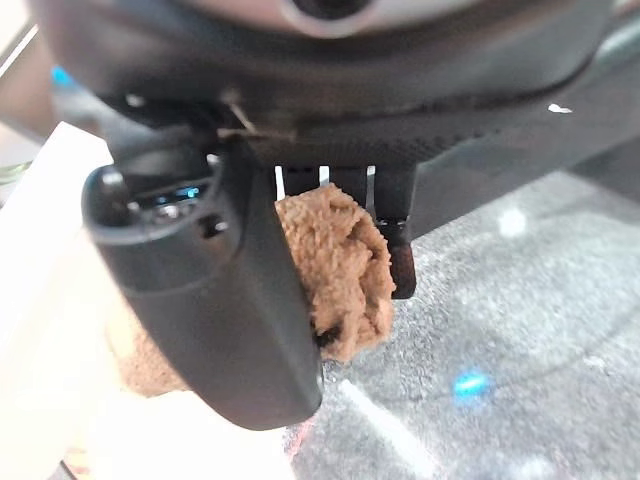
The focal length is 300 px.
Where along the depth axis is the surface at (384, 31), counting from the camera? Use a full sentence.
In this image, the depth of the surface at (384, 31) is roughly 0.040 meters.
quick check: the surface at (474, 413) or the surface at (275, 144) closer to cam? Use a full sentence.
Measured from the camera, the closer of the surface at (474, 413) and the surface at (275, 144) is the surface at (275, 144).
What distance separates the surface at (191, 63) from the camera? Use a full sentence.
The estimated depth of the surface at (191, 63) from the camera is 0.043 meters.
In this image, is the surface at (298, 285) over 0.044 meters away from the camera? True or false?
true
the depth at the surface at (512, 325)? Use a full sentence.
From the lens, the surface at (512, 325) is about 0.432 meters away.
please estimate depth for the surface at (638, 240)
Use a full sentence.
The estimated depth of the surface at (638, 240) from the camera is 0.389 meters.
